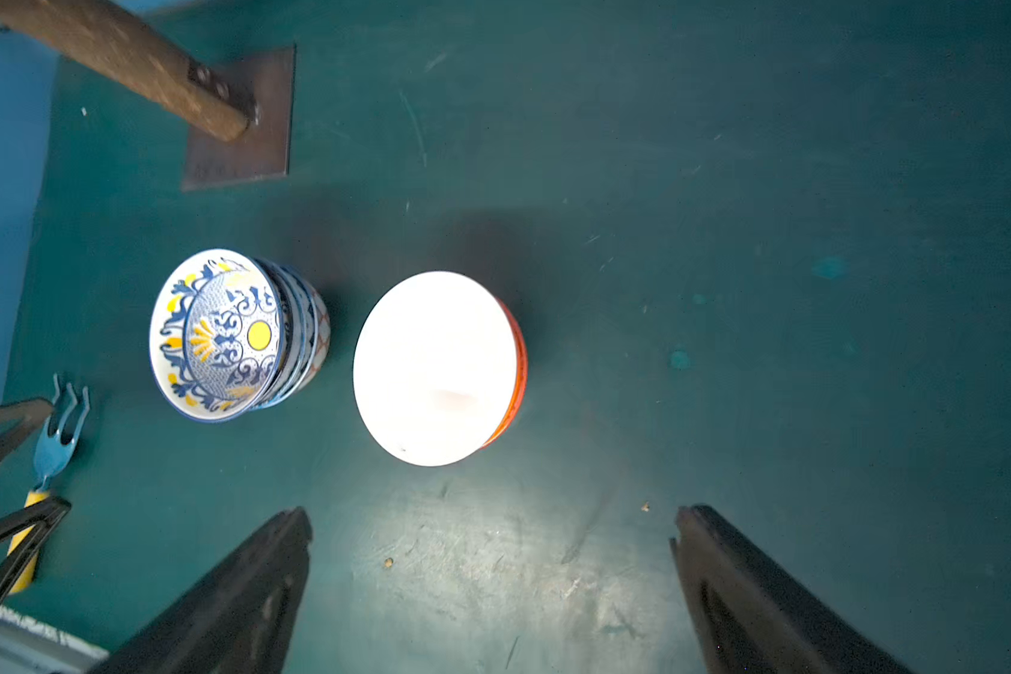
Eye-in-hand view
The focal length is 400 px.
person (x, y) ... No person in view
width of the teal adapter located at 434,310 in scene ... Not visible
